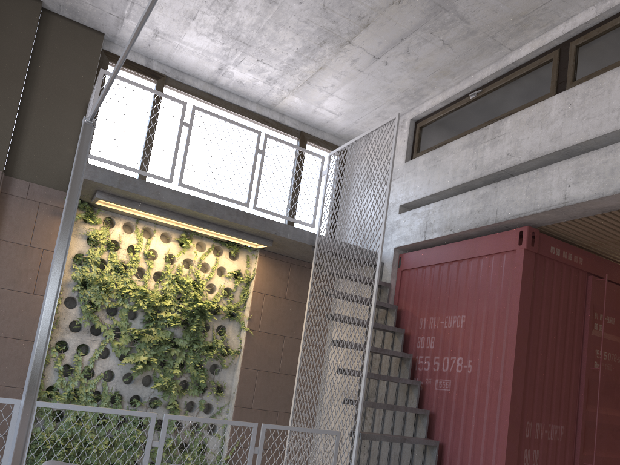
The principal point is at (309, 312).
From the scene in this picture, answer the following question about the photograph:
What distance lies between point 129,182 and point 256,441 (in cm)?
353

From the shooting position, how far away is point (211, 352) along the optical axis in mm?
6657

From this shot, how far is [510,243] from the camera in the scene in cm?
521

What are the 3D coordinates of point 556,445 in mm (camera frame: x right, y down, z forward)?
(2405, 1298, 5187)

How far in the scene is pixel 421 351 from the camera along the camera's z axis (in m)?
6.06

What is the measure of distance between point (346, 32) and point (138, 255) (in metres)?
3.44

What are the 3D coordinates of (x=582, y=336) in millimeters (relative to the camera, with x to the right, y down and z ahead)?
(2827, 253, 5502)

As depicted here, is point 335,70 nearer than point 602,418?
No

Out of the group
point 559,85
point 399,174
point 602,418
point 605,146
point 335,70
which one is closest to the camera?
point 605,146

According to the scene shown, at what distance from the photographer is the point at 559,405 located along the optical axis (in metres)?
5.24

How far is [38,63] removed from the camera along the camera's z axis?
5882mm

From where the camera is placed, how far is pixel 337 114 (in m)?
7.33

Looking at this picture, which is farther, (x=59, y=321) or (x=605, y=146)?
(x=59, y=321)

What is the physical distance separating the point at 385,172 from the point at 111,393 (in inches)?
177

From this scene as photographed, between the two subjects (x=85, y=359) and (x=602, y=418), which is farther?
(x=85, y=359)

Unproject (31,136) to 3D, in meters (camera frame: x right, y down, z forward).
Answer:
(-3.05, -1.93, 5.81)

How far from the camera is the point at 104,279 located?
613 centimetres

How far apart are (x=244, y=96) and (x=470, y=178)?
3.35 m

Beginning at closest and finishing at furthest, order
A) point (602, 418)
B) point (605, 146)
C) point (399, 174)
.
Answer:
point (605, 146)
point (602, 418)
point (399, 174)

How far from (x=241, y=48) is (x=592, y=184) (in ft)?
13.5

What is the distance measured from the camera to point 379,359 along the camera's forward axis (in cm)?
651

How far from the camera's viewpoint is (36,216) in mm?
5801

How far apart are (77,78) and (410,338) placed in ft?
16.0
